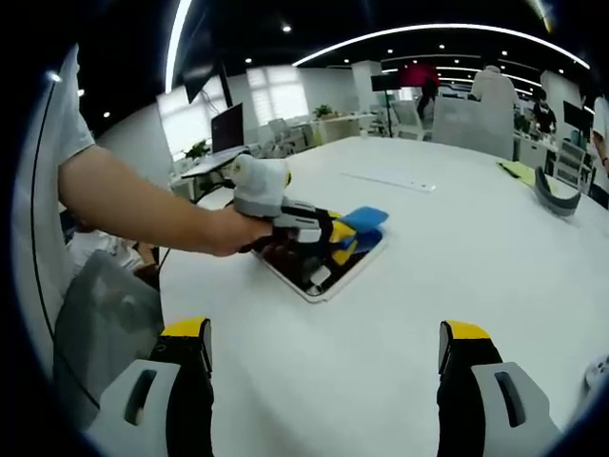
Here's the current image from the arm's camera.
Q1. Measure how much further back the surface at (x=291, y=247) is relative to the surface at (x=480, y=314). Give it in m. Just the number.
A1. 0.171

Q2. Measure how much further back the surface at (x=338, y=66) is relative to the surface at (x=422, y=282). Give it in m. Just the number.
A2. 4.383

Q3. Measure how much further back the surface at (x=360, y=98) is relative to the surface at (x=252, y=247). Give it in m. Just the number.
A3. 4.676

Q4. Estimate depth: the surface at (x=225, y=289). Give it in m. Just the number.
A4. 0.281

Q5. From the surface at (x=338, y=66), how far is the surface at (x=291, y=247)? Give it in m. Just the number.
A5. 6.761

